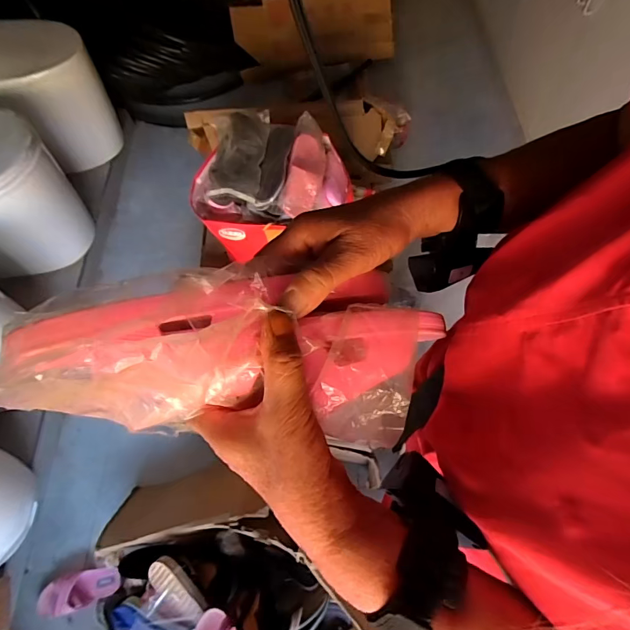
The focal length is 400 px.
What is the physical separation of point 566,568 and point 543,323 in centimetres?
11.5

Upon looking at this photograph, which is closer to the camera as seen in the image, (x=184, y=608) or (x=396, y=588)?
(x=396, y=588)

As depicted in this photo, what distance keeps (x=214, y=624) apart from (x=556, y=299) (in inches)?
41.20

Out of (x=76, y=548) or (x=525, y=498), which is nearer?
(x=525, y=498)

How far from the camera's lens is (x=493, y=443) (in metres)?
0.230

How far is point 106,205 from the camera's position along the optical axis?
1868mm

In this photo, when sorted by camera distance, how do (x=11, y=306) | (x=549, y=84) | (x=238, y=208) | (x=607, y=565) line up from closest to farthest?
(x=607, y=565)
(x=238, y=208)
(x=11, y=306)
(x=549, y=84)

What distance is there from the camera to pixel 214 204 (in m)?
1.138

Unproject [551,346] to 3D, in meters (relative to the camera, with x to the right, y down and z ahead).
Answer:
(0.126, 0.017, 0.207)

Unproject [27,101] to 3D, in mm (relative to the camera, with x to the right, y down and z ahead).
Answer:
(-1069, -799, 1565)

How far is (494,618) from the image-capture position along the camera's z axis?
19.9 cm

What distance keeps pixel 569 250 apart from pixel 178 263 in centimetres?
180.4

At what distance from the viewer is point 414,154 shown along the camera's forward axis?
2.077 metres

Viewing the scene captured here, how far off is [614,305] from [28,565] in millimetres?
1696

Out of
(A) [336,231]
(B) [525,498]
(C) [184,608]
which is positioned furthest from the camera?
(C) [184,608]

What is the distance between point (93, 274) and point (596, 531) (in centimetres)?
194.5

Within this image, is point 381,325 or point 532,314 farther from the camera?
point 381,325

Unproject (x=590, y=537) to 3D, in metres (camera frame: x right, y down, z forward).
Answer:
(0.120, 0.096, 0.168)

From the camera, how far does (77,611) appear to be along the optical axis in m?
1.231

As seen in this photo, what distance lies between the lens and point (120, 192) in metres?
1.907

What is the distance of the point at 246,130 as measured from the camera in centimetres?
113.0

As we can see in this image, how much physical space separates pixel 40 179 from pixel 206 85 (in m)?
1.236

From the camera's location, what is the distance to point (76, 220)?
5.114 feet
